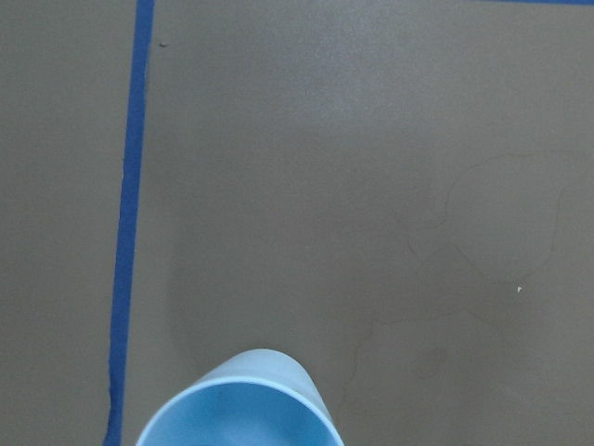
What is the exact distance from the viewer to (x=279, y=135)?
23.9cm

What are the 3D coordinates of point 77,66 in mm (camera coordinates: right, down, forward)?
(-125, -88, 242)

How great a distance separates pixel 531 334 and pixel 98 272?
0.239m

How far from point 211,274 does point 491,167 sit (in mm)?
166

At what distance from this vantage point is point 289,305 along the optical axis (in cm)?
23.4

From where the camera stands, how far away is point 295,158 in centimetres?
23.9

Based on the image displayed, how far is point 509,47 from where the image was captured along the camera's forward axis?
0.790ft

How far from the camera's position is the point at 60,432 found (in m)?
0.231

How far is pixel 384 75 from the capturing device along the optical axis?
0.790ft

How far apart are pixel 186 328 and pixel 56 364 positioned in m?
0.074

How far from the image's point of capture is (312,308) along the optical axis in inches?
9.22

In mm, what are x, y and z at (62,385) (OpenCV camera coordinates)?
(-128, 89, 233)

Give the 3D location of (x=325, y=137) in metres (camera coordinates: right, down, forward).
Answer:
(0.016, -0.047, 0.239)

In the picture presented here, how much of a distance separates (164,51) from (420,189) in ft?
0.537

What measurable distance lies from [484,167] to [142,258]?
196mm

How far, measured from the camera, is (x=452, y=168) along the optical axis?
238 millimetres

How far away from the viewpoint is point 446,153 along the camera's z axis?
9.38 inches

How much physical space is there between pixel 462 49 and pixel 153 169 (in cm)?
18.6
